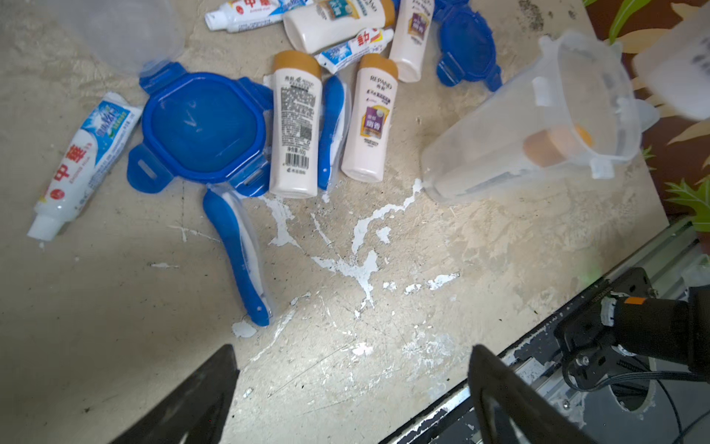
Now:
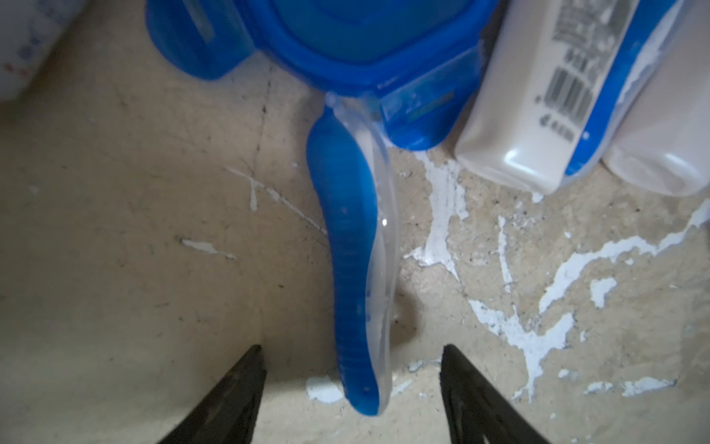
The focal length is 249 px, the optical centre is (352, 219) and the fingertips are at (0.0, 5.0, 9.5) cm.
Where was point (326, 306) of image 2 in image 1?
[233, 280]
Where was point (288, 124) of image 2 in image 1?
[195, 201]
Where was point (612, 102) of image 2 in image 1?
[328, 156]
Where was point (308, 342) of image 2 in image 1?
[227, 302]
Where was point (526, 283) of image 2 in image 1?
[339, 241]
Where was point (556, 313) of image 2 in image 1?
[364, 252]
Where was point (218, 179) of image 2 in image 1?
[165, 232]
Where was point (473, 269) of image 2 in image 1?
[307, 241]
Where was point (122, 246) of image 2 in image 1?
[120, 275]
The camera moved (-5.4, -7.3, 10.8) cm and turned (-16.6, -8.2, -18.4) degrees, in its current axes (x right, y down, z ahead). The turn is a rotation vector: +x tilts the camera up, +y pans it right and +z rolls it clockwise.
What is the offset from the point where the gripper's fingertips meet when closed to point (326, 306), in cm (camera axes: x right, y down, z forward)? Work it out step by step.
In image 1: (233, 280)
Lens distortion: small
Without the rotation = (233, 280) rotated by (16.6, 8.2, 18.4) degrees = (274, 174)
Disparity in y = 174 − 306 = -132 px
Pixels from centre = 174 − 219 = -45 px
Depth = (focal length × move down − pixels from centre × move ahead) ÷ disparity = (249 × (-7.3) − (-45) × 10.8) ÷ (-132) = (-1817.7 − (-486)) ÷ (-132) = -1331.7 ÷ (-132) = 10.1 cm
Right of the camera ≈ -1.1 cm
Down from the camera ≈ 3.3 cm
Offset = (right, down, depth) − fingertips = (-1.1, 3.3, 10.1) − (0.0, 5.0, 9.5) = (-1.1, -1.7, 0.6) cm
Between the fingers? maybe
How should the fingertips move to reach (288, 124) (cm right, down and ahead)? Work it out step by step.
In image 1: (195, 201)
Lens distortion: small, but non-square pixels can throw off triangulation
Estimated depth ≈ 8.3 cm
Right of the camera ≈ -2.2 cm
Down from the camera ≈ -3.0 cm
Offset = (right, down, depth) − fingertips = (-2.2, -3.0, 8.3) − (0.0, 5.0, 9.5) = (-2.2, -8.0, -1.2) cm
Between the fingers? no
